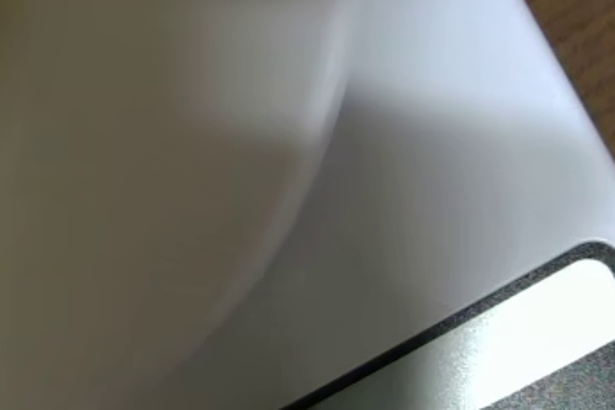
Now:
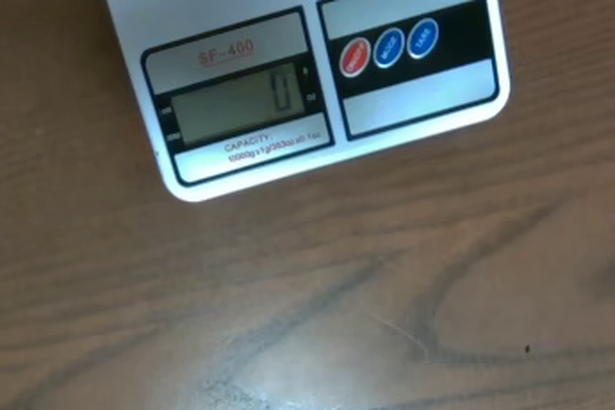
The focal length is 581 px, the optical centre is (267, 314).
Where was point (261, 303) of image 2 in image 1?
out of view
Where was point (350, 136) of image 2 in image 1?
out of view
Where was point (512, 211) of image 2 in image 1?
out of view
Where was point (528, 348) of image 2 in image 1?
out of view
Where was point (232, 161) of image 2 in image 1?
out of view
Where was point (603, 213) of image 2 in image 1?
out of view
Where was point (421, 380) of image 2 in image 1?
out of view
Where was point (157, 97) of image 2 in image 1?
out of view
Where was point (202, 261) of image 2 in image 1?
out of view
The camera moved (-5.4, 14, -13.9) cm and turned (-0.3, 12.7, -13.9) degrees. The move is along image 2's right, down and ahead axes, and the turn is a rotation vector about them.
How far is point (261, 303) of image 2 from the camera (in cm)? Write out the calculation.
In image 1: out of view, so can't triangulate
Estimated depth ≈ 26.7 cm
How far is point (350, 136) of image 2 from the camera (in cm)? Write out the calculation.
In image 1: out of view, so can't triangulate
Estimated depth ≈ 24.2 cm
